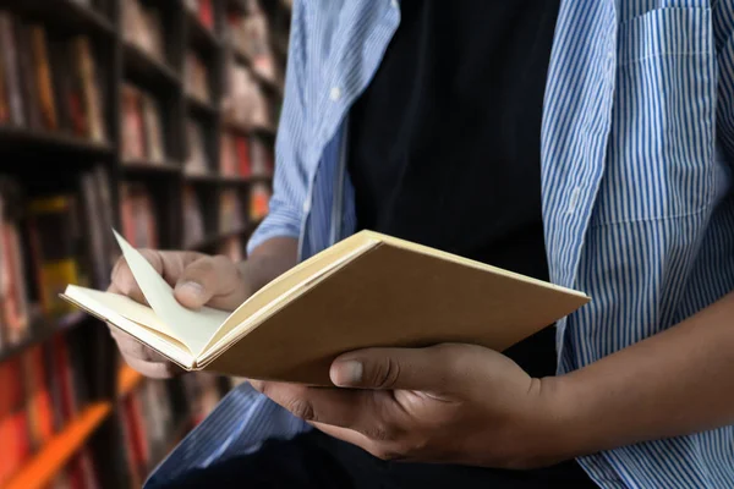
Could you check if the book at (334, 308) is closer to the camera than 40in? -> Yep
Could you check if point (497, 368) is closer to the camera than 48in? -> Yep
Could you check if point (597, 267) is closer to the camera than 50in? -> Yep
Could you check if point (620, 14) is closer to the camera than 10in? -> Nope
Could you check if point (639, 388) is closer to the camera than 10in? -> Nope
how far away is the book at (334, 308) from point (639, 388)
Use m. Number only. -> 0.232
